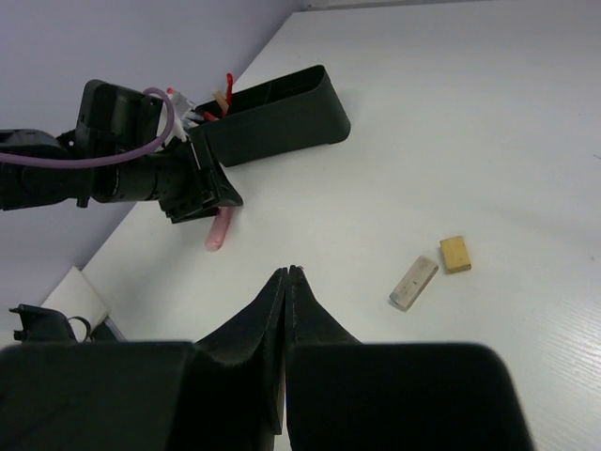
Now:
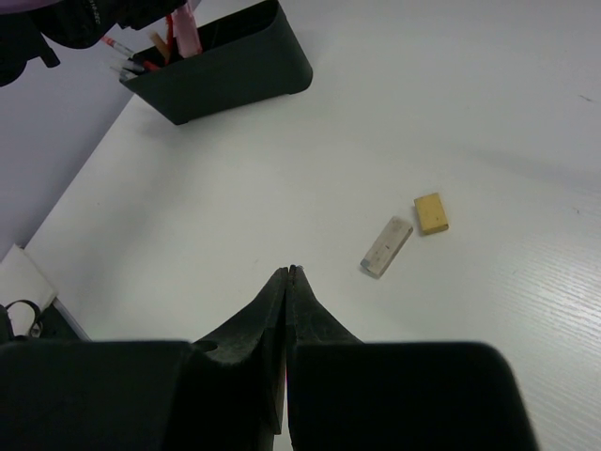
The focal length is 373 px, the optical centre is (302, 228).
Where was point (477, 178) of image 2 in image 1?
[498, 224]
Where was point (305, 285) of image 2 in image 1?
on the gripper
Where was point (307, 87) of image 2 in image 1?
[345, 138]
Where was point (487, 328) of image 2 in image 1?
[506, 361]
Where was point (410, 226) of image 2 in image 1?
[436, 265]
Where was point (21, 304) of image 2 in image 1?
[75, 321]
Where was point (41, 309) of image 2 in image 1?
[93, 326]
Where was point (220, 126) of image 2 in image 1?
[265, 169]
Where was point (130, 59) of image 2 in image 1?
[192, 110]
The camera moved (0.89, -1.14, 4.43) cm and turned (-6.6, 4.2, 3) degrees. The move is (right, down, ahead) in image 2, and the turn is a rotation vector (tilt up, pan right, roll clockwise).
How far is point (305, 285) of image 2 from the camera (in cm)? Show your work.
Match in image 1: it moves with the camera, so can't triangulate
Estimated depth ≈ 12.2 cm
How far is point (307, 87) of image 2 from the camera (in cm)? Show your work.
Match in image 1: (345, 138)
Lens distortion: small
Corrected for the turn = (345, 138) rotated by (6.6, -4.2, -3) degrees = (312, 90)
Shift in x = 312 − 307 = 5 px, too small to triangulate
Estimated depth ≈ 46.8 cm
